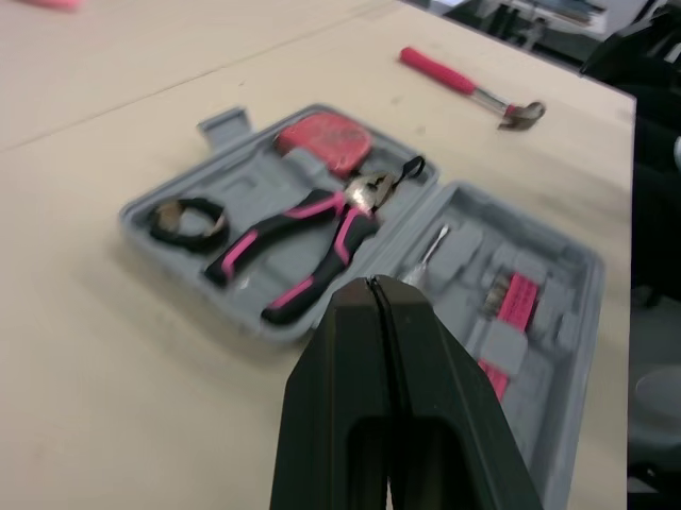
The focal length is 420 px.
Pixel x=158, y=223 appears at a camera distance of 8.6 inches.
Between pixel x=559, y=339 and pixel x=454, y=379, the greater distance from the camera belongs to pixel x=559, y=339.
The distance from pixel x=559, y=339 to pixel x=454, y=379 is 7.9 inches.
Of pixel x=302, y=307 and pixel x=339, y=174, the more distant from the viewpoint is pixel x=339, y=174.
